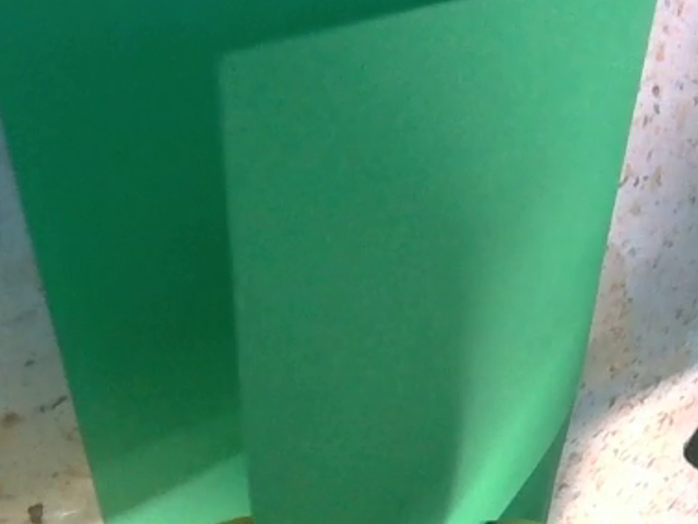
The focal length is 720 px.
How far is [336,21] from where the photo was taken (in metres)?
0.082

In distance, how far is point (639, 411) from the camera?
0.180m

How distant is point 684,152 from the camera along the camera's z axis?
0.468 ft

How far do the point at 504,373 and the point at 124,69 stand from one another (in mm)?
69

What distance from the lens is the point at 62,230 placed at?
0.076 meters

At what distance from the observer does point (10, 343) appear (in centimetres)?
7.9

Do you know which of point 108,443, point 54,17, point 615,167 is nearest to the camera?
point 54,17

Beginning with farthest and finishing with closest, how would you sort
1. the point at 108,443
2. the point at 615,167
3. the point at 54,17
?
1. the point at 615,167
2. the point at 108,443
3. the point at 54,17

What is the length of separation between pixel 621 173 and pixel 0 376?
0.102 metres

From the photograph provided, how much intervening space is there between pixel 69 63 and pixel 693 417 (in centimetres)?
19.5

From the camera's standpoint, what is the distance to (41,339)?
8.1cm

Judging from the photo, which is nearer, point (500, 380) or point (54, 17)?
point (54, 17)

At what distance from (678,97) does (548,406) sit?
0.063 metres

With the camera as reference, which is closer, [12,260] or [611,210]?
[12,260]

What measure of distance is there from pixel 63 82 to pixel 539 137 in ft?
0.184

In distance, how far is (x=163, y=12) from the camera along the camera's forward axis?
7.2 centimetres

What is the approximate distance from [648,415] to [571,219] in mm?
98

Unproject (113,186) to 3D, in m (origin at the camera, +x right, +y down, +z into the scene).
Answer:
(-0.024, -0.008, 0.076)

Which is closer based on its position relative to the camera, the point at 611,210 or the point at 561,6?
the point at 561,6

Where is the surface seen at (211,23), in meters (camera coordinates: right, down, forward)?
(-0.014, -0.024, 0.074)

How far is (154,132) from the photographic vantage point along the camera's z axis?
0.246 feet

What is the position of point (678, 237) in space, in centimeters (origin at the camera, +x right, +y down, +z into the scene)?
(7.2, -0.5, 15.5)

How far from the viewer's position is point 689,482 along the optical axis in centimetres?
22.5
